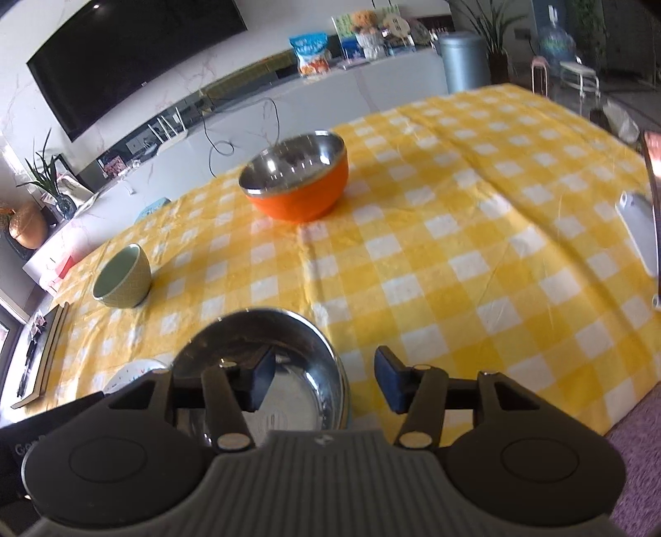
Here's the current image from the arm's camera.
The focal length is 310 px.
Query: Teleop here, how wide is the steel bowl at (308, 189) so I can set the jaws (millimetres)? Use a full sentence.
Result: A gripper closing on the steel bowl at (308, 189) needs an opening of about 110 mm.
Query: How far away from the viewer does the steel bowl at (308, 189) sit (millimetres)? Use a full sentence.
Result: The estimated depth of the steel bowl at (308, 189) from the camera is 298 mm.
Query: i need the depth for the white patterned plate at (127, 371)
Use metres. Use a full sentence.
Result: Measured from the camera, the white patterned plate at (127, 371) is 0.268 m away.
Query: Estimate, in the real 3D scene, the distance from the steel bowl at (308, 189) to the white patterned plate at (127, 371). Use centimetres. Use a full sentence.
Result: Going straight from the steel bowl at (308, 189) to the white patterned plate at (127, 371) covers 27.0 cm.
